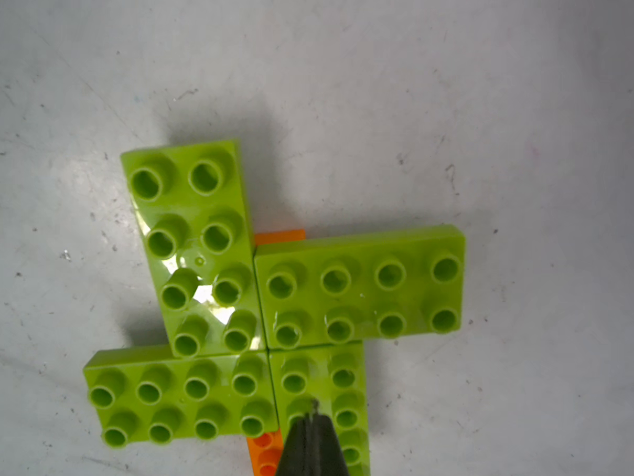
Please say which way the green brick at <184, 182> must be moved horizontally for it to be centred in this photo. Answer: Right
Assess: is the green brick at <184, 182> narrow enough for a finger spread of 6 cm? Answer: Yes
Hey, the place where the lime-green lego brick at <366, 285> is: how would the green brick at <184, 182> have to move to get there, in the camera's left/right, up/down and forward/back? Answer: 5.2 cm right / 2.8 cm down / 0.9 cm forward
